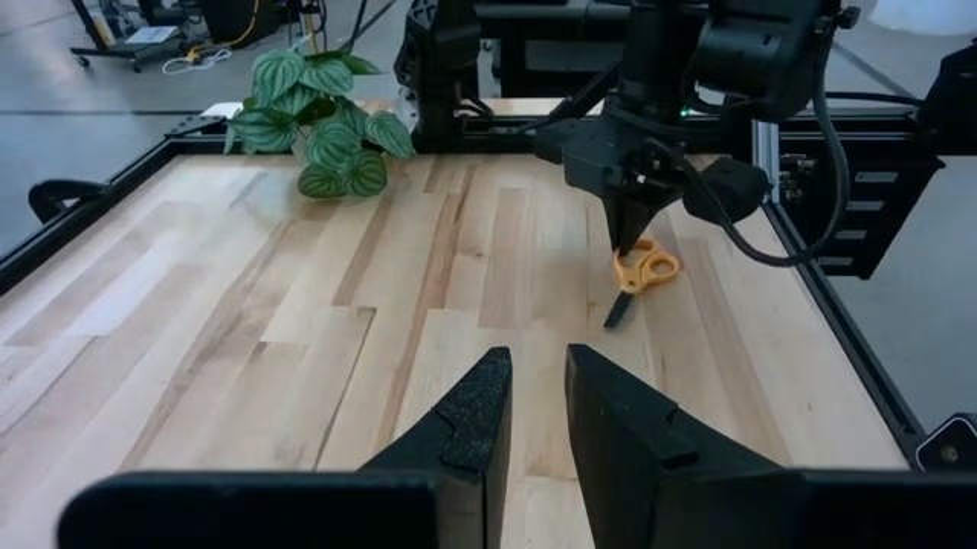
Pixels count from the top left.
range to the orange scissors from gripper tips - 35.8 centimeters.
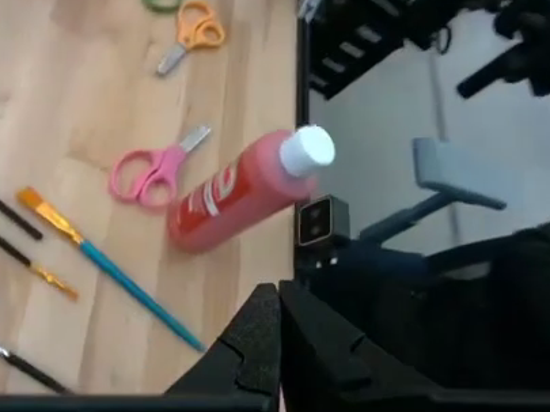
range to the white cap from gripper tips - 16.7 centimeters.
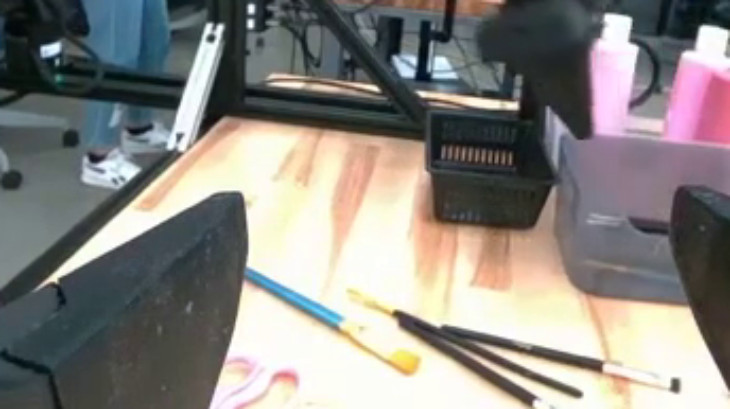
range to the thin paintbrush seen at <402, 359> from gripper tips - 33.9 centimeters.
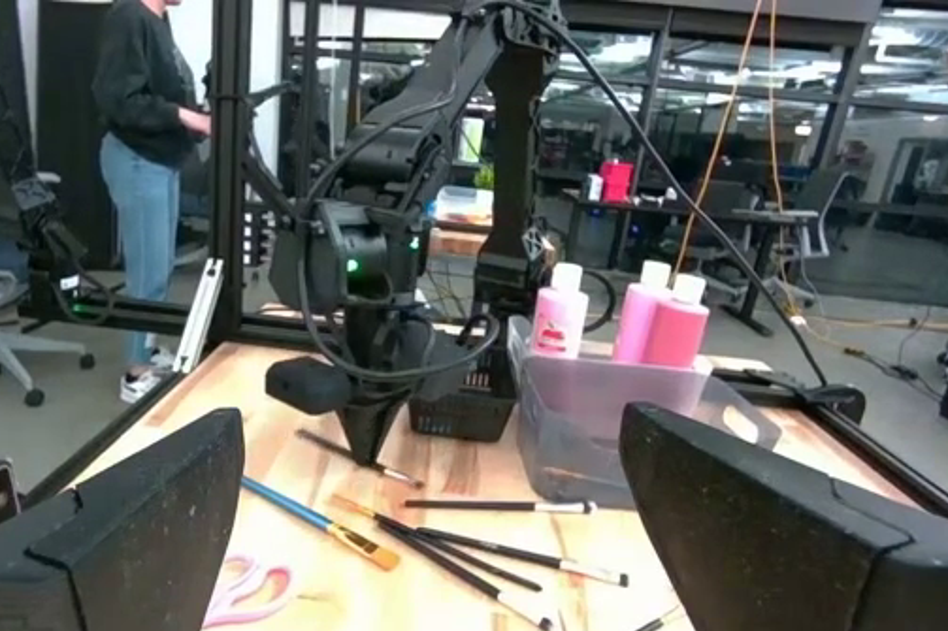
range to the thin brush seen at <360, 545> from gripper tips - 34.7 centimeters.
